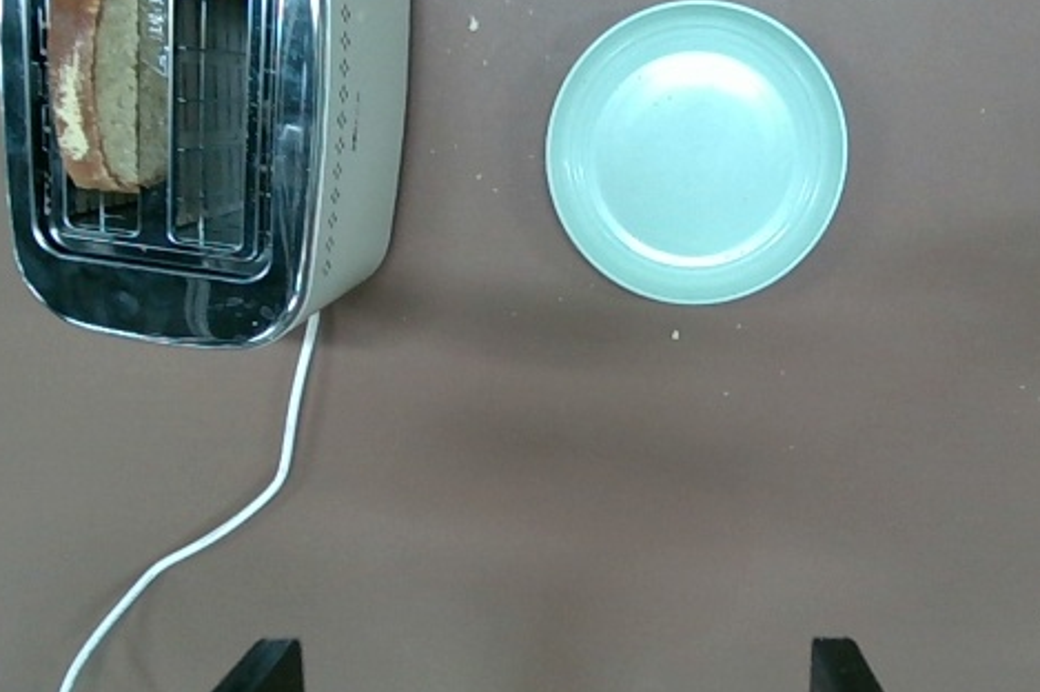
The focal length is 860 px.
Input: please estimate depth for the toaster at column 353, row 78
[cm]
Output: 45.9 centimeters
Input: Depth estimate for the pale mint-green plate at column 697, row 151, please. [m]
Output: 0.585 meters
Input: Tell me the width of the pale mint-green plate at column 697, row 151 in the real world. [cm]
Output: 20.2 centimeters
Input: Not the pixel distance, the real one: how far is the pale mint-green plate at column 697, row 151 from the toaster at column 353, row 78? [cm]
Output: 23.4 centimeters
